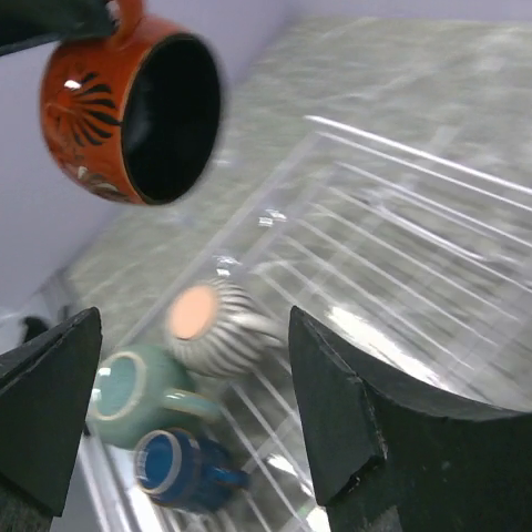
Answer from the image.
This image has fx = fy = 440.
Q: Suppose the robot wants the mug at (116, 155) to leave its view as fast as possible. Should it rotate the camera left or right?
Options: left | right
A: right
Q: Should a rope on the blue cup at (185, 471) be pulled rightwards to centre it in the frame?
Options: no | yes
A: yes
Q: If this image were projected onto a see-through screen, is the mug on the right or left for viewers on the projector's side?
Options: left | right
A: left
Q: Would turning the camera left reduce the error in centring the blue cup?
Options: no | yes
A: yes
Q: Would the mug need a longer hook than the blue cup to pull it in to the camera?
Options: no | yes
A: no
